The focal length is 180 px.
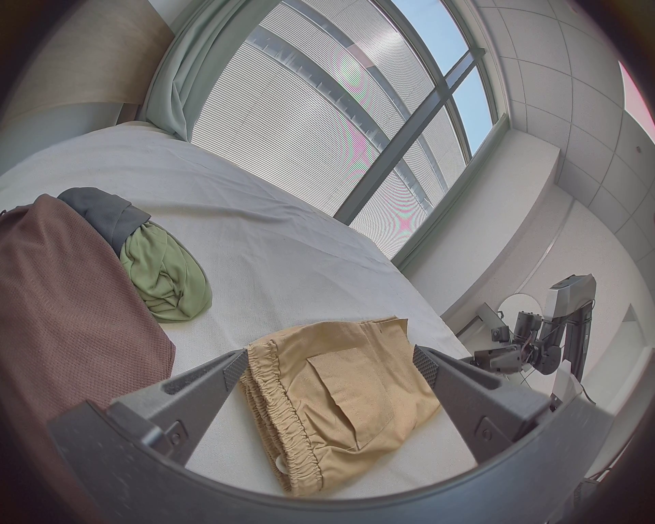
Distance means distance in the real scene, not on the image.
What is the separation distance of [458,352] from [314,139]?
150.6 centimetres

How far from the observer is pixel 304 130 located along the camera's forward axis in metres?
0.978

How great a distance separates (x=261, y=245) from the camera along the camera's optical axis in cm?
38.9

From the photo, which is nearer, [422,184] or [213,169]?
[213,169]

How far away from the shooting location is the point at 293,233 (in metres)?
0.567

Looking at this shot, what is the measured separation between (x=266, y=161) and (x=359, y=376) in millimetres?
1211

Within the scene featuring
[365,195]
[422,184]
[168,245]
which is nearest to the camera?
[168,245]

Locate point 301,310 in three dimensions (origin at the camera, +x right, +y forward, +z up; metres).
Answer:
(-0.047, 0.311, -0.086)

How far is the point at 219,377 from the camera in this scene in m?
0.061

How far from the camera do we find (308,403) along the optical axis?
5.83 inches

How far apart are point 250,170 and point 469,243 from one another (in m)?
2.210

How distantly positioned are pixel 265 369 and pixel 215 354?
6.9cm

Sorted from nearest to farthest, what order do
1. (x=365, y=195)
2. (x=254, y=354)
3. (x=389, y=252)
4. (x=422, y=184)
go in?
(x=254, y=354) → (x=365, y=195) → (x=422, y=184) → (x=389, y=252)

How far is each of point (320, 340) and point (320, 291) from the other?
17.4 cm

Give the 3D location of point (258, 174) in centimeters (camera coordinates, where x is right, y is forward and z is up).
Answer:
(-45.7, 104.5, 57.7)

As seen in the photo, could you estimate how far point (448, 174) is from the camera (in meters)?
1.650

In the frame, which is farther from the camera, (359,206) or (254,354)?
(359,206)

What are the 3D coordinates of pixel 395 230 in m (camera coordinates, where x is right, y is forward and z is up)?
(0.749, 1.847, 0.356)

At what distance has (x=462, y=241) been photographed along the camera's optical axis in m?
1.696

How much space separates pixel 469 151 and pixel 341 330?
8.764ft

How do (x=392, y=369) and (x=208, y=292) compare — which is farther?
(x=392, y=369)

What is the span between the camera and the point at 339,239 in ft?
2.972

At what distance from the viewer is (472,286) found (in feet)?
5.231
